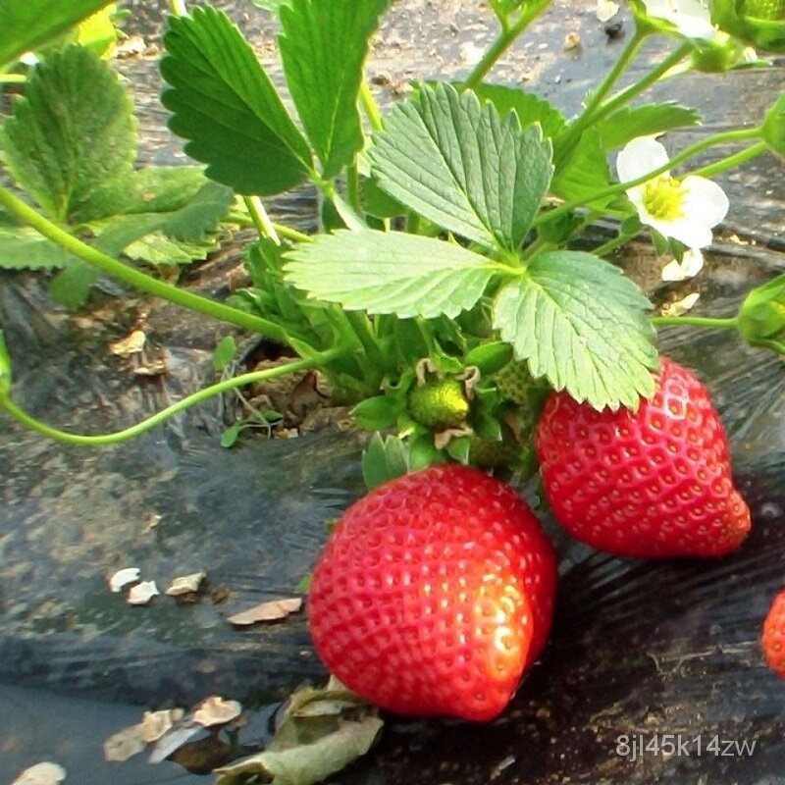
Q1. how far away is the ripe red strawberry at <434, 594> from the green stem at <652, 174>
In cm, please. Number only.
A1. 9.5

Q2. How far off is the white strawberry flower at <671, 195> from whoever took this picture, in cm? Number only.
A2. 39.6

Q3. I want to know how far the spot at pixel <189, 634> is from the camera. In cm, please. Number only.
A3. 38.6

